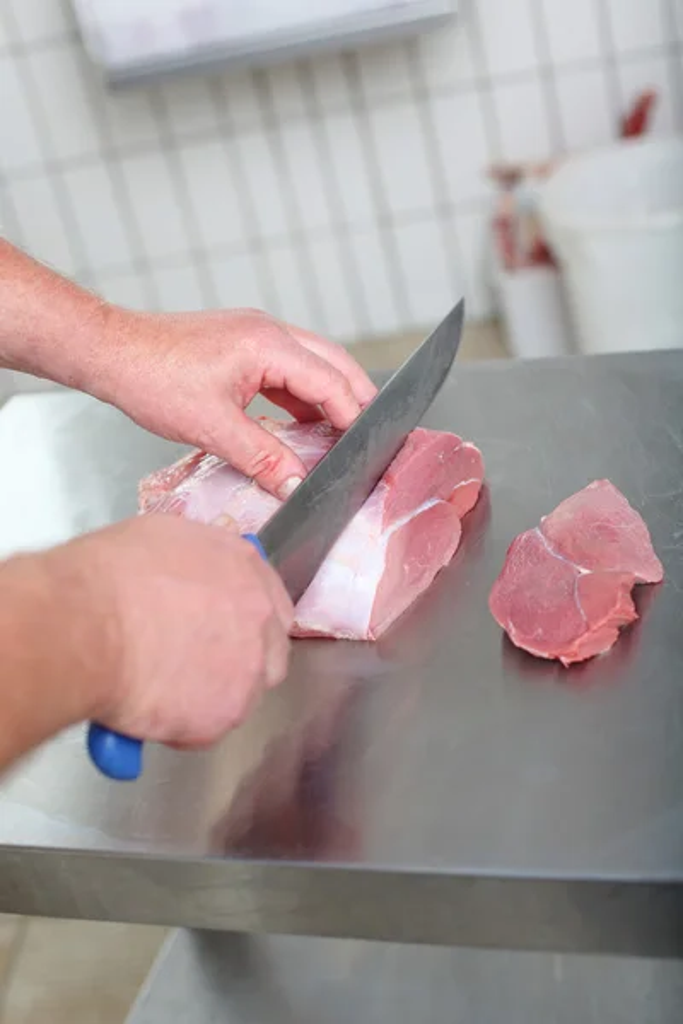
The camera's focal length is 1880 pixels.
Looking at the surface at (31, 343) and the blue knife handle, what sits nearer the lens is the blue knife handle.
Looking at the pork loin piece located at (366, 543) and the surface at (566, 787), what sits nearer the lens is the surface at (566, 787).
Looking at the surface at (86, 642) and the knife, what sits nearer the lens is the surface at (86, 642).
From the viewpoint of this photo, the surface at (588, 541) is 40.0 in away.
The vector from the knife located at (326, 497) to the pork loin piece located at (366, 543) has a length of 2.2 in.
